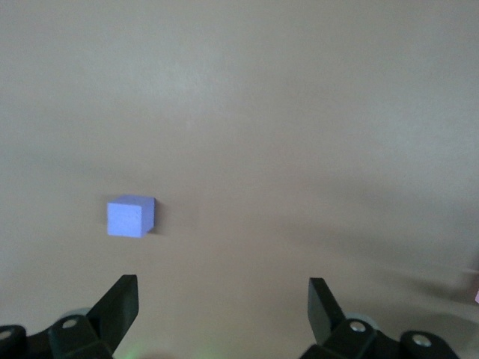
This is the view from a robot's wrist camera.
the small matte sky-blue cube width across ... 80 millimeters
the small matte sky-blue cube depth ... 499 millimeters
